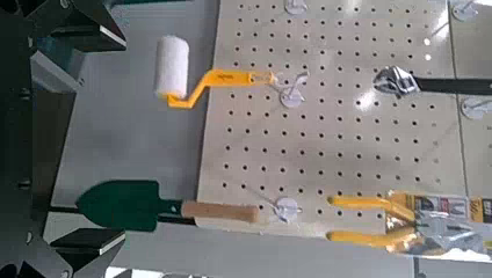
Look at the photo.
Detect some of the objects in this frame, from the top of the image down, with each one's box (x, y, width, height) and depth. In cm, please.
white pegboard: [197, 0, 267, 236], 39.1 cm
yellow paint roller: [154, 36, 121, 73], 32.5 cm
white suction cup hook: [273, 72, 37, 36], 40.6 cm
white suction cup hook: [461, 97, 31, 22], 38.9 cm
white suction cup hook: [274, 197, 28, 27], 37.0 cm
yellow handled pliers: [326, 197, 91, 51], 27.8 cm

